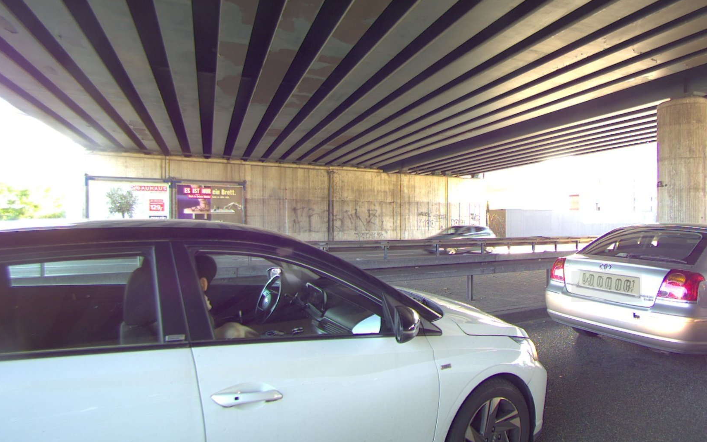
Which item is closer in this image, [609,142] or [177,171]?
[609,142]

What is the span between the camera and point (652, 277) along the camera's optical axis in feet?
12.8

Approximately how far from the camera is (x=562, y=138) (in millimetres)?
20171

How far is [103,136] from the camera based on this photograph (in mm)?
20269

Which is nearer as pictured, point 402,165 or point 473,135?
point 473,135

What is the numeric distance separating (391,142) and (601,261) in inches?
698

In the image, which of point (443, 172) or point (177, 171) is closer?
point (177, 171)

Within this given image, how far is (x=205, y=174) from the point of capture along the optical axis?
959 inches

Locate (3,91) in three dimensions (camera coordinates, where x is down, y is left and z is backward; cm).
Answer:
(-371, 1042, -1330)

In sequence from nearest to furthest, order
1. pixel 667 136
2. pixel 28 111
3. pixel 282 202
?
1. pixel 667 136
2. pixel 28 111
3. pixel 282 202

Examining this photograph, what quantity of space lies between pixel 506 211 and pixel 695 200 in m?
24.8

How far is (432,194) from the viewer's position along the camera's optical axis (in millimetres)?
31639

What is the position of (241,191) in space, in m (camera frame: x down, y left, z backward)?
(-1.65, 6.51, -25.19)

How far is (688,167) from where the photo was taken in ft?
37.8

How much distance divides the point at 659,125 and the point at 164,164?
22.3 m

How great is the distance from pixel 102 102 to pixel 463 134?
14846 millimetres

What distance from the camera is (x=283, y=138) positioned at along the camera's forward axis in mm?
20697

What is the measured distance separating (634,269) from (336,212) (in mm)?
24231

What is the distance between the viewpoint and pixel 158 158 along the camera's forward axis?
76.2 feet

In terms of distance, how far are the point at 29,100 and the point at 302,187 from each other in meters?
14.5

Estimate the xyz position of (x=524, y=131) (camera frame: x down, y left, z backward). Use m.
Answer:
(-3.86, -7.72, -18.62)

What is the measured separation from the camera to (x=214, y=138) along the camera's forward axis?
68.4 feet

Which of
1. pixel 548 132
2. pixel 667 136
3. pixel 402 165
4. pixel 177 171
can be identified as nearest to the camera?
pixel 667 136
